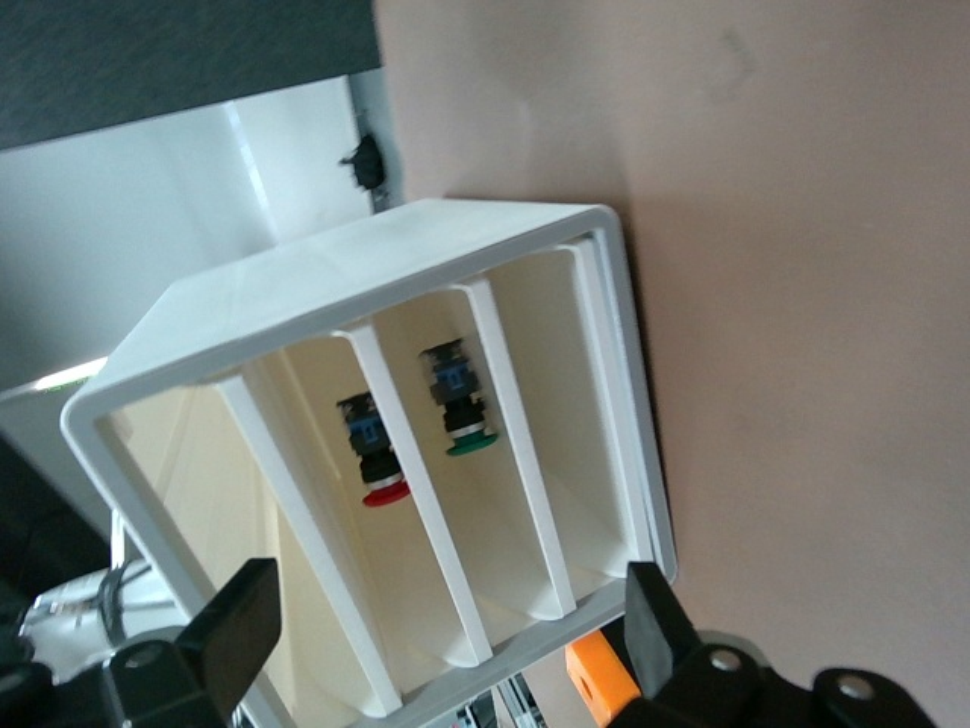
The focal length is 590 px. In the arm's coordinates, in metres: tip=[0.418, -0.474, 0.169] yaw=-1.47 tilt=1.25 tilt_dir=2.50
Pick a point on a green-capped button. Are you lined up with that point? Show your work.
Green-capped button: pixel (467, 433)
Going straight down, the gripper lands at: (888, 372)
Error right in the image ≈ -0.162 m
Error up in the image ≈ -0.181 m
Image right, in the arm's axes = (cos(yaw), sin(yaw)) = (cos(-1.47), sin(-1.47)) = (0.101, -0.995)
Image up, in the arm's axes = (-sin(yaw), cos(yaw)) = (0.995, 0.101)
Move = error right * image right + error up * image up = -0.162 * (0.101, -0.995) + (-0.181) * (0.995, 0.101) = (-0.196, 0.143) m
Goal = tip + move = (0.418, -0.474) + (-0.196, 0.143) = (0.222, -0.331) m
Distance to move = sqrt((-0.196)^2 + 0.143^2) = 0.243 m
Lined up (within 0.02 m)? 0.243 >= 0.02, so no
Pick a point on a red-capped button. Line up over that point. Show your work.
Red-capped button: pixel (382, 481)
Going straight down, the gripper lands at: (888, 372)
Error right in the image ≈ -0.158 m
Error up in the image ≈ -0.189 m
Image right, in the arm's axes = (cos(yaw), sin(yaw)) = (cos(-1.47), sin(-1.47)) = (0.101, -0.995)
Image up, in the arm's axes = (-sin(yaw), cos(yaw)) = (0.995, 0.101)
Move = error right * image right + error up * image up = -0.158 * (0.101, -0.995) + (-0.189) * (0.995, 0.101) = (-0.204, 0.138) m
Goal = tip + move = (0.418, -0.474) + (-0.204, 0.138) = (0.214, -0.336) m
Distance to move = sqrt((-0.204)^2 + 0.138^2) = 0.246 m
Lined up already (within 0.02 m)? 0.246 >= 0.02, so no
